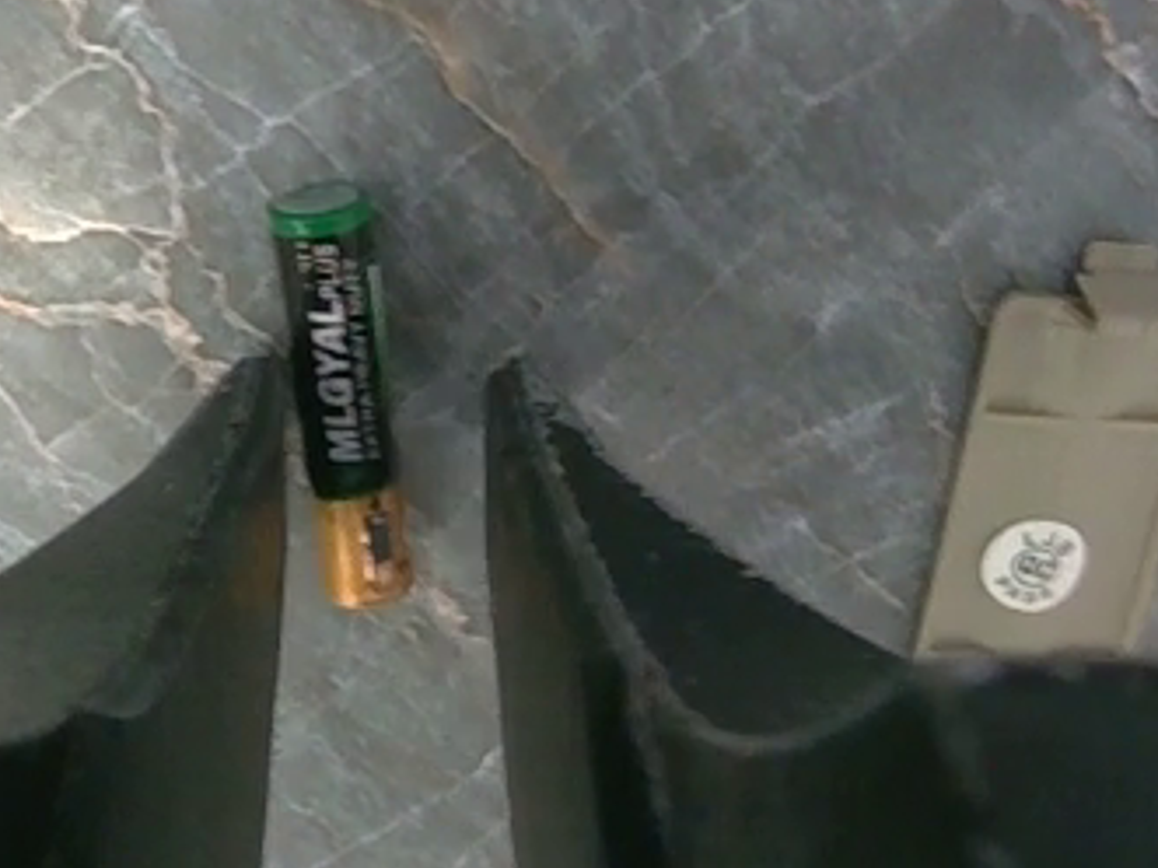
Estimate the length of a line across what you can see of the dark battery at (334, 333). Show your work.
Physical size ≈ 4.4 cm
Opposite edges: (319, 183), (362, 604)
Size in the image = √((362 - 319)² + (604 - 183)²) = 423 px
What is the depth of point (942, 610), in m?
0.164
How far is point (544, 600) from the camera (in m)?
0.095
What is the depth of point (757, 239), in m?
0.150
